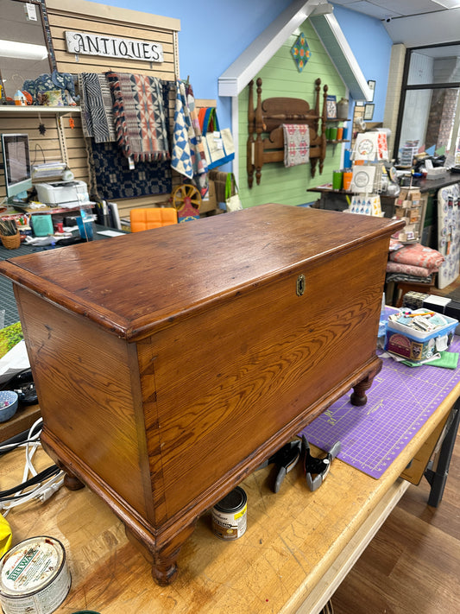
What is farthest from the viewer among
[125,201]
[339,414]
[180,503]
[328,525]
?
[125,201]

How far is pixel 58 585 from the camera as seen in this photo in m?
0.69

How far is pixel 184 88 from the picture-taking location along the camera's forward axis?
3.50 m

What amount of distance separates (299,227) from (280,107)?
13.9 ft

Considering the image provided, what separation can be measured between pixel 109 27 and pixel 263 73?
1899 millimetres

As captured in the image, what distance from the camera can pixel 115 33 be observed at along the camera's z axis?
3148mm

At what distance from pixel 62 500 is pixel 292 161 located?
4662mm

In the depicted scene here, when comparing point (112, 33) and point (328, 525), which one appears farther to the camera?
point (112, 33)

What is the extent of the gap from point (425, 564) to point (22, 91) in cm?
321

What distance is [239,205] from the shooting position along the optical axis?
425 centimetres

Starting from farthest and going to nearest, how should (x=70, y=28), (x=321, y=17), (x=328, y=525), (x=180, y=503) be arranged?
(x=321, y=17), (x=70, y=28), (x=328, y=525), (x=180, y=503)

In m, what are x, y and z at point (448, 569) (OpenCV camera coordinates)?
(0.83, 0.99, 1.57)

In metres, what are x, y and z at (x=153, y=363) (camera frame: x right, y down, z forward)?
(-0.11, 0.08, 0.59)

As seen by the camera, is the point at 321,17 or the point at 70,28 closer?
the point at 70,28

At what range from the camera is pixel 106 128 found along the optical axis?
3.10 m

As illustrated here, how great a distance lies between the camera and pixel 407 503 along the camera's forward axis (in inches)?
73.5

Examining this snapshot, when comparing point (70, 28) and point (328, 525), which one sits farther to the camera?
point (70, 28)

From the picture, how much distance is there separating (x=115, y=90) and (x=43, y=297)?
293 centimetres

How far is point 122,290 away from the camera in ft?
2.14

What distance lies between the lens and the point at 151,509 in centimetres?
68

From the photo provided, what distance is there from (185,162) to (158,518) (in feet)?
11.1

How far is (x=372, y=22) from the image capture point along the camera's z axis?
236 inches

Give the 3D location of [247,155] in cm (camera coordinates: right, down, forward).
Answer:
(19, -167, 458)
